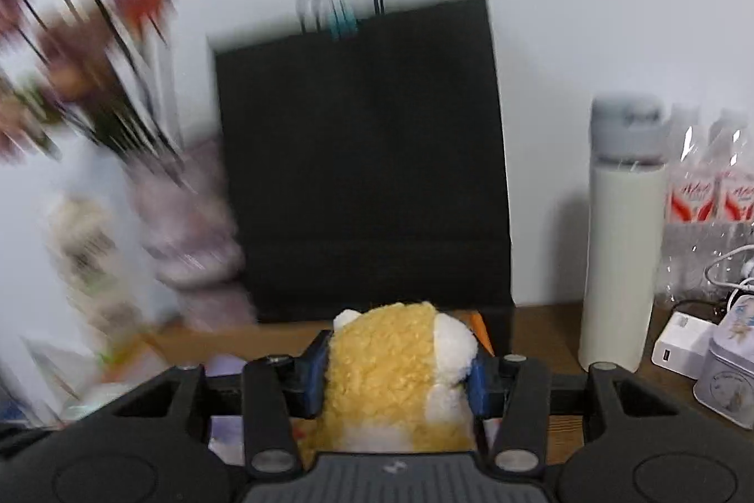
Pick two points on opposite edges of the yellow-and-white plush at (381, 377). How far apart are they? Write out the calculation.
Actual span ≈ 3.7 cm
Edges: (327, 375), (463, 380)
Span in pixels = √((463 - 327)² + (380 - 375)²) = 136 px
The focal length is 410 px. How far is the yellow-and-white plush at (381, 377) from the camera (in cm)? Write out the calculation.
Distance = focal length · actual span / span in pixels = 410 · 3.7 / 136 = 11.2 cm
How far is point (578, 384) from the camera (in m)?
0.089
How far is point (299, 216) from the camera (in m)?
0.359
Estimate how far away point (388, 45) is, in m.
0.293
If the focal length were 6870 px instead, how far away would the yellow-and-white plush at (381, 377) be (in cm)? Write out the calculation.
Distance = focal length · actual span / span in pixels = 6870 · 3.7 / 136 = 186.9 cm
